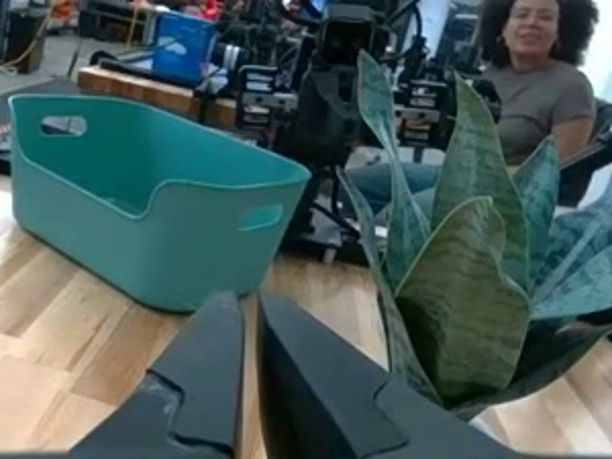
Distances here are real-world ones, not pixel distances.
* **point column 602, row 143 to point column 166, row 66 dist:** 158.1 cm
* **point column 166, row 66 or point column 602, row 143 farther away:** Point column 166, row 66
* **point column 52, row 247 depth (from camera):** 59.2 cm
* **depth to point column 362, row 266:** 78.3 cm
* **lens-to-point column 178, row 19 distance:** 206.5 cm
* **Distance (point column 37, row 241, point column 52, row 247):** 2.0 cm
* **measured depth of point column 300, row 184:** 54.8 cm
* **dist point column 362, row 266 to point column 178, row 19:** 154.2 cm
